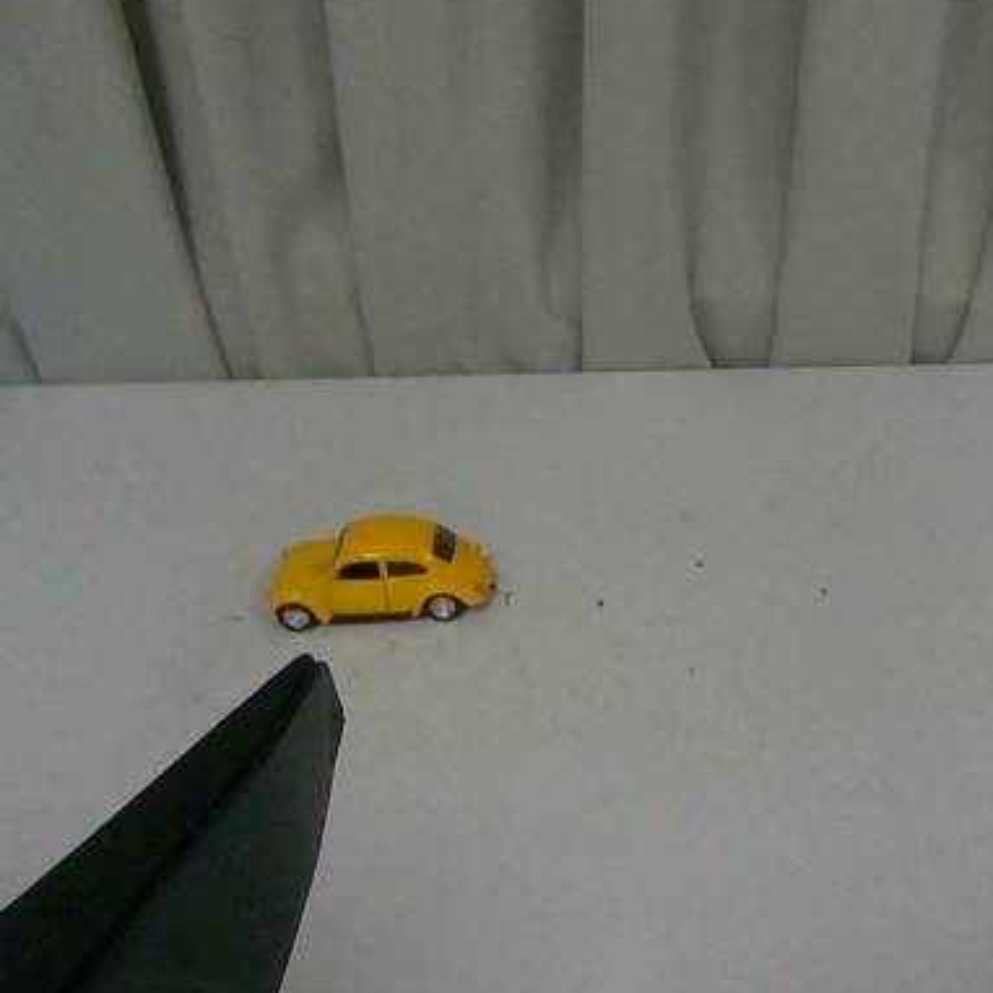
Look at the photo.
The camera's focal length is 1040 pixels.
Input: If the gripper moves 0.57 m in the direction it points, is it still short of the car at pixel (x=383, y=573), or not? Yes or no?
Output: no
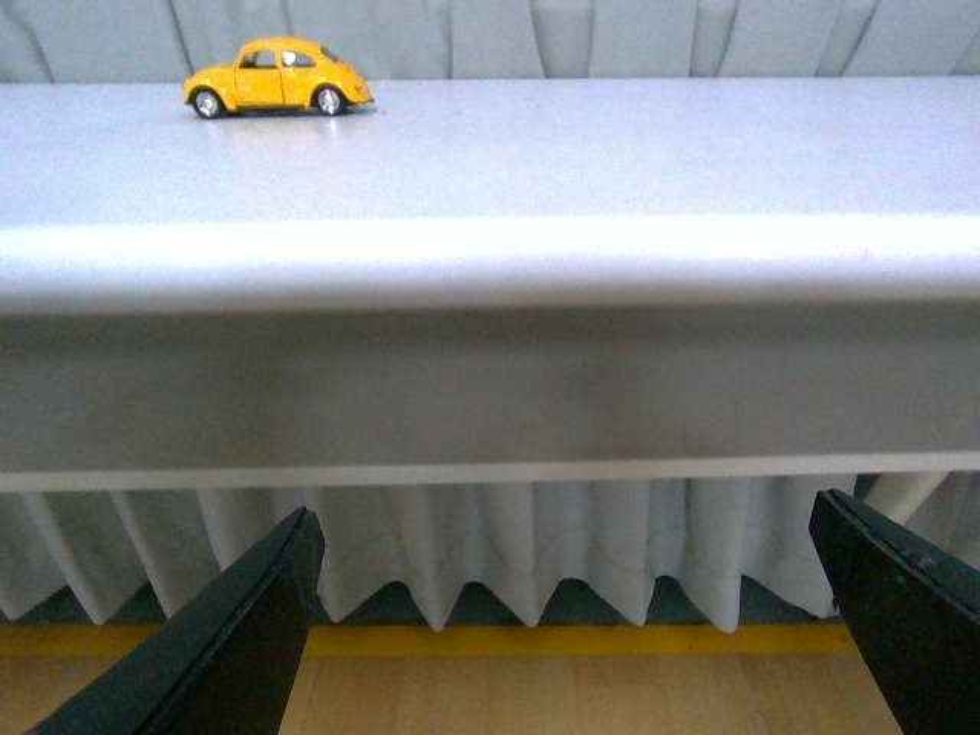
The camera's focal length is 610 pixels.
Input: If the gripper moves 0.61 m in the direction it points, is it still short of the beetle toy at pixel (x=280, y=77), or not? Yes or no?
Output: no
